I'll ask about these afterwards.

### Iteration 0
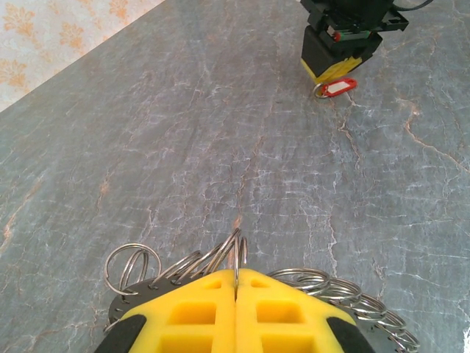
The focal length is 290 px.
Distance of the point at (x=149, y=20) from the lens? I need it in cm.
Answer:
Roughly 67.2 cm

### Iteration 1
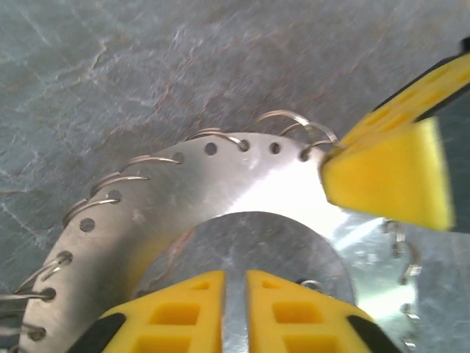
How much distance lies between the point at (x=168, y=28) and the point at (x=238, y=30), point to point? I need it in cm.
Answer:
Roughly 5.1 cm
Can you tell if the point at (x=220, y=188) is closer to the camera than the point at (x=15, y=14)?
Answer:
Yep
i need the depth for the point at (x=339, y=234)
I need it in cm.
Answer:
Roughly 11.0 cm
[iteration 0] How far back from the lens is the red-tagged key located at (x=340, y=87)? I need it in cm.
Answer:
Roughly 35.6 cm
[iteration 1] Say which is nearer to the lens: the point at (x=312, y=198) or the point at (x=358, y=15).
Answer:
The point at (x=312, y=198)
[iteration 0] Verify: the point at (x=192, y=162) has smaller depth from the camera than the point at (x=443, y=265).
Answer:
Nope
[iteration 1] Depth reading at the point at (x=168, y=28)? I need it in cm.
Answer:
Roughly 16.8 cm
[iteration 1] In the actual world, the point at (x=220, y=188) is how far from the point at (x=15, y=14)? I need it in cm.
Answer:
Roughly 12.8 cm
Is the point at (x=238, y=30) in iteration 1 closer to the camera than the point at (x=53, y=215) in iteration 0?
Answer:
Yep
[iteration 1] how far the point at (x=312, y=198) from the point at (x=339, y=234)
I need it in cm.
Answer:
Roughly 1.8 cm
